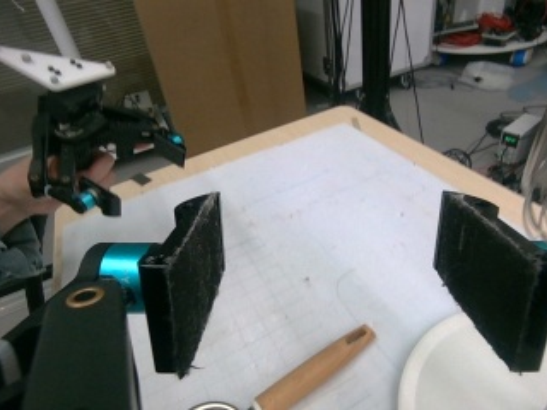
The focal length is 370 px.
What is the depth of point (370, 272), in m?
0.404
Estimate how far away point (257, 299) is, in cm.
39.6
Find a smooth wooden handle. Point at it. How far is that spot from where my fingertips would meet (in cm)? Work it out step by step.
Where the fingertips would meet: at (321, 225), depth ~ 11.2 cm
Smooth wooden handle: at (315, 371), depth ~ 30.5 cm
Ahead = object depth - fingertip depth = 30.5 - 11.2 = 19.3 cm
Right of the fingertips ~ 1.0 cm
Down from the fingertips ~ 13.1 cm
Distance = sqrt(ahead**2 + right**2 + down**2) = sqrt(19.3**2 + 1.0**2 + 13.1**2) = 23.3 cm
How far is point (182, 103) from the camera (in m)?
1.860
